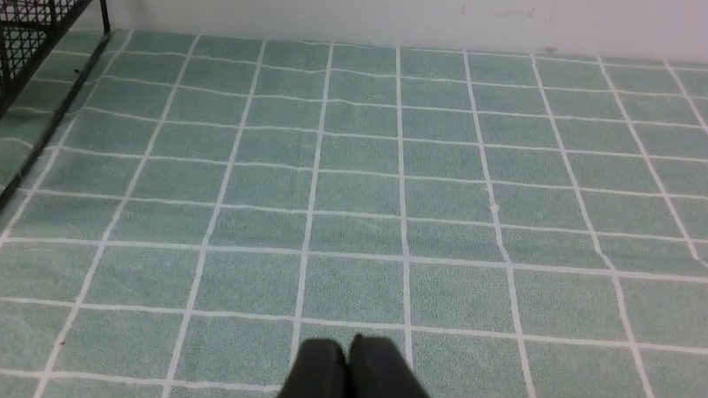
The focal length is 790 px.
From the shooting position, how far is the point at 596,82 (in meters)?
0.55

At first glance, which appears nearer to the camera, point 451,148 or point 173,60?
point 451,148

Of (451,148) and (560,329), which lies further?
(451,148)

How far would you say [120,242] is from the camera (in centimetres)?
37.9

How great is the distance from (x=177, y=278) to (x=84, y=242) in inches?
2.07

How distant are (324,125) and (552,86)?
16.3 centimetres

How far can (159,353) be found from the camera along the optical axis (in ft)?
1.06

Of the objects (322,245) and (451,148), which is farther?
(451,148)

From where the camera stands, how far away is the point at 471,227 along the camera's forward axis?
407mm

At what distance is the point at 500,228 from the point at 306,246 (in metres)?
0.10

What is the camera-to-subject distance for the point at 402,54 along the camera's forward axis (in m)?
0.57

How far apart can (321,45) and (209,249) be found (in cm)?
24.2

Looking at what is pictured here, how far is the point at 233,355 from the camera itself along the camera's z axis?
12.79 inches

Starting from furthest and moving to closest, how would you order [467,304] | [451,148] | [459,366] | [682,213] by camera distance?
[451,148] → [682,213] → [467,304] → [459,366]

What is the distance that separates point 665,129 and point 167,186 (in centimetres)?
30.3

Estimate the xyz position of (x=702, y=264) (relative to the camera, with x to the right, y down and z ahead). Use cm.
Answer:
(16.7, 3.1, 39.3)

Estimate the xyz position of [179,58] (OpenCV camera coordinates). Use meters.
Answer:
(-0.121, -0.097, 0.546)

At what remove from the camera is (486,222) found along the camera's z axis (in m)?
0.41

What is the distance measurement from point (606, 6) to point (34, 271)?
0.41 metres

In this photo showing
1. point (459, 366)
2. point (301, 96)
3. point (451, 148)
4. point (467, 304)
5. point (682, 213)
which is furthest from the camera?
point (301, 96)

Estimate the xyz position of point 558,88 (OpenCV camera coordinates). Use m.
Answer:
(0.136, -0.074, 0.538)

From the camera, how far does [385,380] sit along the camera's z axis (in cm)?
9.8

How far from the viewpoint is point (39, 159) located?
43.3 cm
